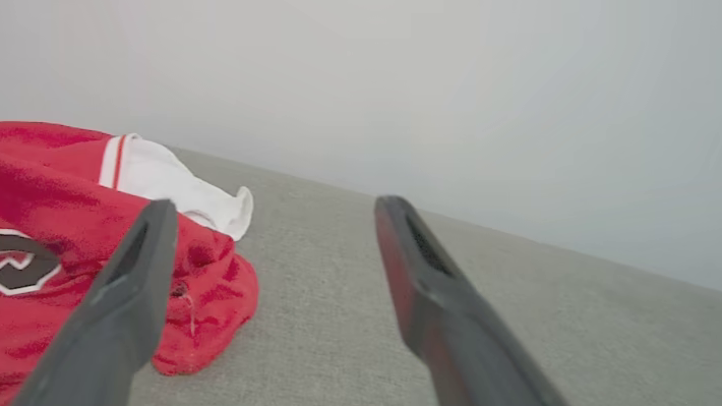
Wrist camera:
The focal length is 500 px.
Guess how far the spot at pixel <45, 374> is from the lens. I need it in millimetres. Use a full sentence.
The spot at pixel <45, 374> has a depth from the camera of 62 mm.
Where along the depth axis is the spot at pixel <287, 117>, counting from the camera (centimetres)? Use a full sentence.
The spot at pixel <287, 117> lies at roughly 64.1 cm from the camera.
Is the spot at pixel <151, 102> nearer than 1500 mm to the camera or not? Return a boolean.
true
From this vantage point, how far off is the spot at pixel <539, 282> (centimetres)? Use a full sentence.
Looking through the camera, the spot at pixel <539, 282> is about 46.5 cm away.
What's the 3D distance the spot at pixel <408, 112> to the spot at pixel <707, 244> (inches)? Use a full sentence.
The Euclidean distance from the spot at pixel <408, 112> to the spot at pixel <707, 244> measures 18.7 in.
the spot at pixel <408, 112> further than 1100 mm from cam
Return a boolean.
false
